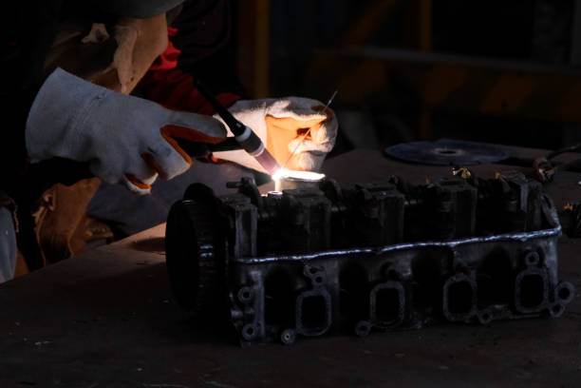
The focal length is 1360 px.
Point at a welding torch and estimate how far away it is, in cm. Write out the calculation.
Location: (186, 145)
Opposite edges: (27, 174), (256, 136)
Size in the image = sqrt((256 - 27)^2 + (174 - 136)^2) = 232 px
Actual size: about 27.5 cm
Distance = focal length * actual size / size in the image = 1360 * 27.5 / 232 = 161.2 cm
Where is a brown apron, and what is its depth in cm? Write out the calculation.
Location: (106, 71)
Opposite edges: (53, 261), (120, 18)
Size in the image = sqrt((120 - 53)^2 + (261 - 18)^2) = 252 px
Actual size: about 33.6 cm
Distance = focal length * actual size / size in the image = 1360 * 33.6 / 252 = 181.3 cm
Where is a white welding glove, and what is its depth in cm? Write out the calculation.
Location: (113, 131)
Opposite edges: (29, 114), (223, 139)
Size in the image = sqrt((223 - 29)^2 + (139 - 114)^2) = 196 px
Actual size: about 22.0 cm
Distance = focal length * actual size / size in the image = 1360 * 22.0 / 196 = 152.7 cm
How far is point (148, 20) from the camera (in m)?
1.823
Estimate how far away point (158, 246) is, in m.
1.570
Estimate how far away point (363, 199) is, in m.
1.334
